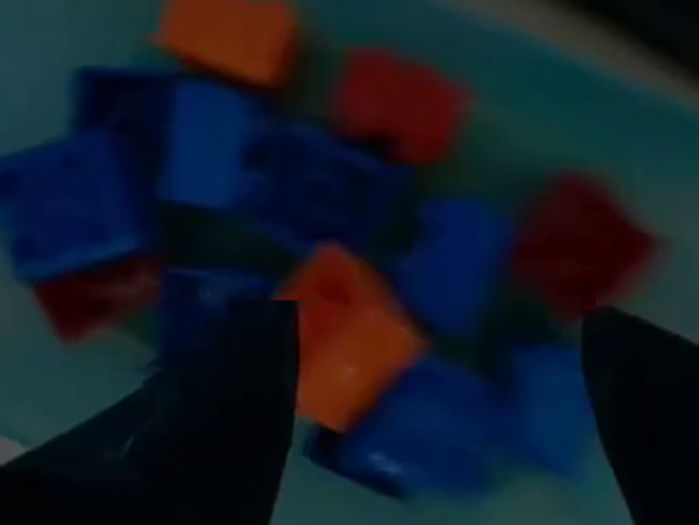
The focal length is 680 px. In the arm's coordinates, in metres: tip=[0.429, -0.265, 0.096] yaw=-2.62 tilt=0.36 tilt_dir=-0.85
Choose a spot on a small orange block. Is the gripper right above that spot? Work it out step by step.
Small orange block: at (225, 30)
Spot straight below the gripper: (445, 282)
Error right in the image ≈ -0.057 m
Error up in the image ≈ 0.065 m
Image right, in the arm's axes = (cos(yaw), sin(yaw)) = (cos(-2.62), sin(-2.62)) = (-0.867, -0.498)
Image up, in the arm's axes = (-sin(yaw), cos(yaw)) = (0.498, -0.867)
Move = error right × image right + error up × image up = -0.057 × (-0.867, -0.498) + 0.065 × (0.498, -0.867) = (0.082, -0.028) m
New position = tip + move = (0.429, -0.265) + (0.082, -0.028) = (0.511, -0.293) m
Length of the move = √(0.082² + (-0.028)²) = 0.087 m
Lined up (within 0.02 m)? 0.087 ≥ 0.02, so no
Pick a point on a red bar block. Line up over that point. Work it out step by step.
Red bar block: at (399, 103)
Spot straight below the gripper: (445, 282)
Error right in the image ≈ -0.012 m
Error up in the image ≈ 0.046 m
Image right, in the arm's axes = (cos(yaw), sin(yaw)) = (cos(-2.62), sin(-2.62)) = (-0.867, -0.498)
Image up, in the arm's axes = (-sin(yaw), cos(yaw)) = (0.498, -0.867)
Move = error right × image right + error up × image up = -0.012 × (-0.867, -0.498) + 0.046 × (0.498, -0.867) = (0.033, -0.034) m
New position = tip + move = (0.429, -0.265) + (0.033, -0.034) = (0.462, -0.299) m
Length of the move = √(0.033² + (-0.034)²) = 0.047 m
Lined up already (within 0.02 m)? 0.047 ≥ 0.02, so no
